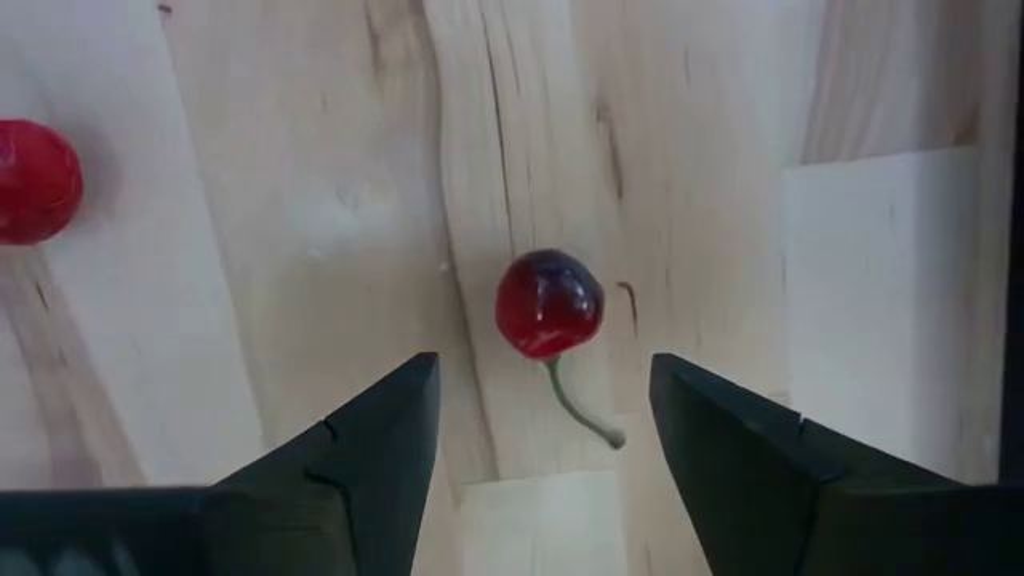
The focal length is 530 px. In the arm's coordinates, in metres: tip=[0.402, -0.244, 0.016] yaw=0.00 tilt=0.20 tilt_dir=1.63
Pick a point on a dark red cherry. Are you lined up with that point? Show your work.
Dark red cherry: at (548, 304)
Going straight down, the gripper lands at: (553, 353)
Error right in the picture ≈ -0.003 m
Error up in the picture ≈ 0.015 m
Picture right, in the arm's axes = (cos(yaw), sin(yaw)) = (cos(0.00), sin(0.00)) = (1.000, 0.000)
Picture up, in the arm's axes = (-sin(yaw), cos(yaw)) = (0.000, 1.000)
Move = error right × picture right + error up × picture up = -0.003 × (1.000, 0.000) + 0.015 × (0.000, 1.000) = (-0.003, 0.015) m
Goal = tip + move = (0.402, -0.244) + (-0.003, 0.015) = (0.399, -0.229) m
Length of the move = √((-0.003)² + 0.015²) = 0.015 m
Lined up (within 0.02 m)? 0.015 < 0.02, so yes
